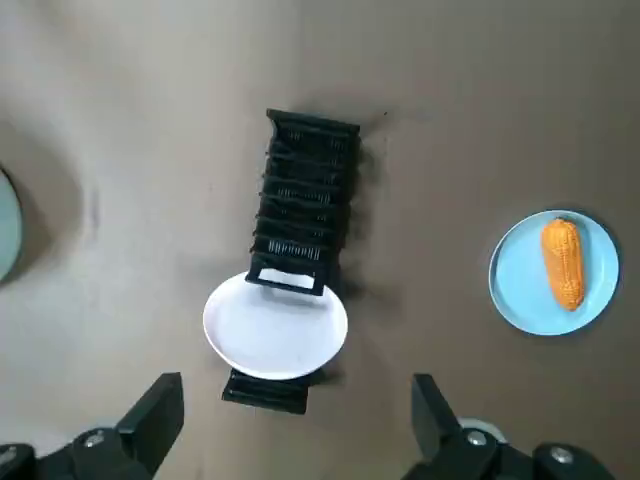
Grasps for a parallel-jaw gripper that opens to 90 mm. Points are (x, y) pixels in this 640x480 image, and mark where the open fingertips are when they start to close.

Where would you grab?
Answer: [[532, 267], [584, 257]]

